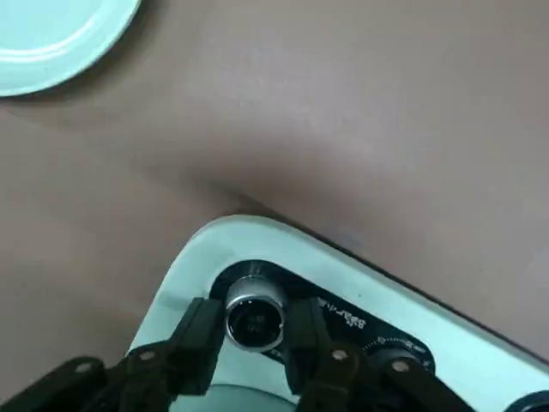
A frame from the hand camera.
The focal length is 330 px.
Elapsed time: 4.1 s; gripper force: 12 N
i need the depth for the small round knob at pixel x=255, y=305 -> It's about 157 mm away.
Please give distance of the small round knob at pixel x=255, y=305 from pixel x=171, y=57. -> approx 155 mm
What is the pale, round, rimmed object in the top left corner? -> A plate
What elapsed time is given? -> The elapsed time is 4.1 s.
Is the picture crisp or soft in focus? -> Soft and slightly blurry
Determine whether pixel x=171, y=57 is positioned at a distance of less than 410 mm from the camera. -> Yep.
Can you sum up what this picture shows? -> A black two-fingered gripper is at a silver-rimmed knob on a pale appliance with a black panel, with part of a plate on the brown surface nearby.
